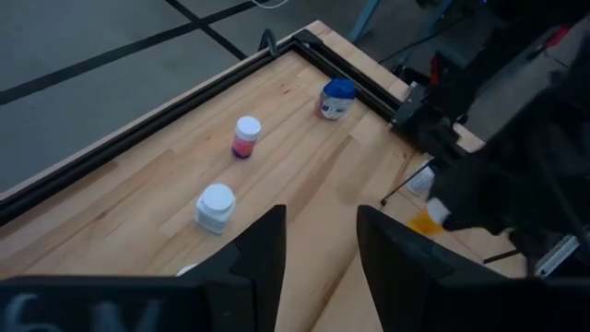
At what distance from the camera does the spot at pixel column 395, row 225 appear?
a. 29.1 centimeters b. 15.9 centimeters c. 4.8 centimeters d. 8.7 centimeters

d

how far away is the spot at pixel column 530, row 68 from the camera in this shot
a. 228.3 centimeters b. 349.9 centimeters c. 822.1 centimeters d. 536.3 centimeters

b

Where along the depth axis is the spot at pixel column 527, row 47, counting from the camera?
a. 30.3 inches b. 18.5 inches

b

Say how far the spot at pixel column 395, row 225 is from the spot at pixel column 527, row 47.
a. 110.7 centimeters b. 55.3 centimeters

b

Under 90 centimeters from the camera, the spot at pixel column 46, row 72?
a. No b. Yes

a

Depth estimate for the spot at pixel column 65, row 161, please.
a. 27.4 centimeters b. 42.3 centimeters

b

